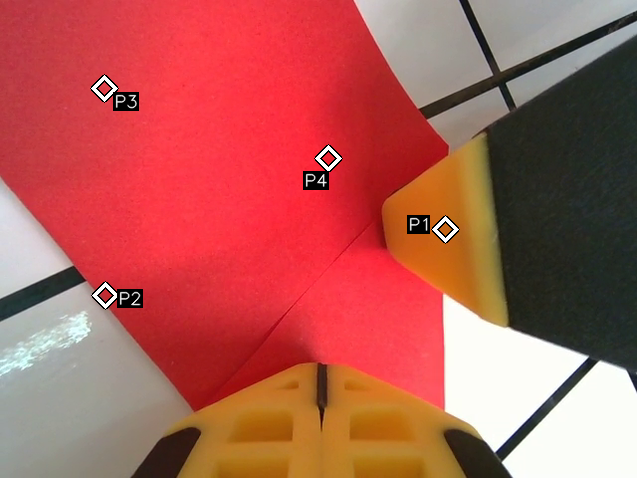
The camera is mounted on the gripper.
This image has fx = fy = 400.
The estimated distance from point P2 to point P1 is 3 inches.
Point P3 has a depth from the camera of 3 inches.
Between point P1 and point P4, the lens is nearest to point P1.
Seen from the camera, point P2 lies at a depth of 3 inches.
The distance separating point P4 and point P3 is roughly 2 inches.
